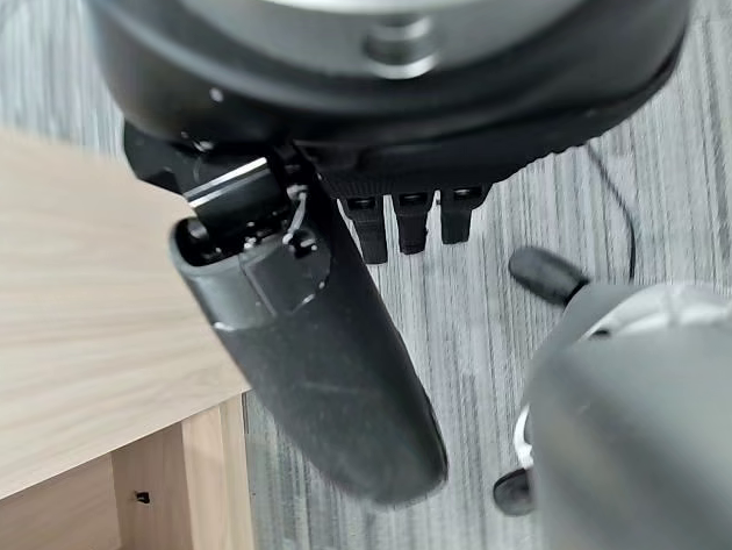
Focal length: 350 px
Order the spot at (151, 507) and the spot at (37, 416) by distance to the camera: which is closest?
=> the spot at (37, 416)
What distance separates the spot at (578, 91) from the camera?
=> 52 millimeters
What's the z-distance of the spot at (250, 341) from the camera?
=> 61 millimeters
